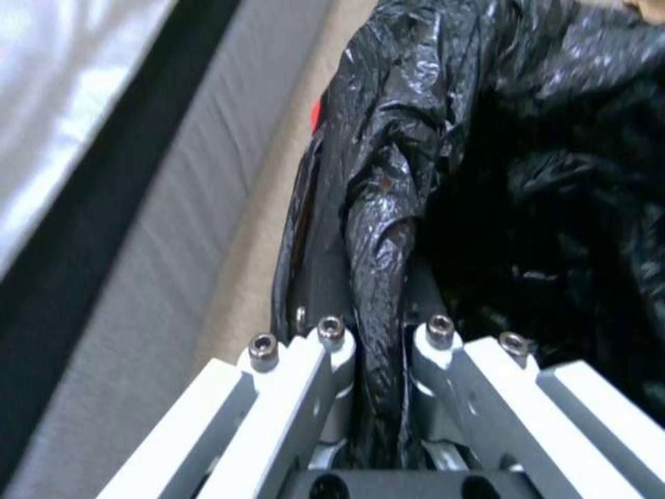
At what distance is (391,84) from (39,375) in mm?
340

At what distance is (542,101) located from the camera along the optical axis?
141 mm

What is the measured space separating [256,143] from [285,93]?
0.427 ft

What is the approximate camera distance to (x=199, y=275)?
0.491 metres

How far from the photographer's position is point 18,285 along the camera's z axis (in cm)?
26.6

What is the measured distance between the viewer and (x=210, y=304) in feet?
1.720

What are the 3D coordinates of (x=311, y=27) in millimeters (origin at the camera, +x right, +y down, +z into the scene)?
(-50, -379, 764)

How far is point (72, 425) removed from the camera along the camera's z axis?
0.313 m

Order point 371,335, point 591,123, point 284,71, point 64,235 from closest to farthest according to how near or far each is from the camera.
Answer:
point 371,335, point 591,123, point 64,235, point 284,71

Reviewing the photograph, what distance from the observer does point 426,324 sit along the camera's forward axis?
0.305 ft

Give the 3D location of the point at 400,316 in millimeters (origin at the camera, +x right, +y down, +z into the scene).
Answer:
(19, 14, 97)

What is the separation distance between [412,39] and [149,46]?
357 millimetres

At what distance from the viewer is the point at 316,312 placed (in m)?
0.100

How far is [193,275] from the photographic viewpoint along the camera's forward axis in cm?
47.8

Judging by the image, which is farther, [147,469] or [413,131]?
[413,131]

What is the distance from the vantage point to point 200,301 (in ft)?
1.630

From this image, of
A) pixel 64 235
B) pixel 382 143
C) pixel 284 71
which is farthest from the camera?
pixel 284 71

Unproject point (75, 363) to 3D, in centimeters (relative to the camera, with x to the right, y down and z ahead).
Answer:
(-24.2, 7.9, 31.5)

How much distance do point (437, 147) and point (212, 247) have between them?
455mm

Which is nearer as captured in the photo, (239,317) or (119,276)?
(119,276)

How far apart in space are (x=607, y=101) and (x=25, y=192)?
0.356 m

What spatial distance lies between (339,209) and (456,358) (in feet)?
0.169

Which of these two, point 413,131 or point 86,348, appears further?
point 86,348
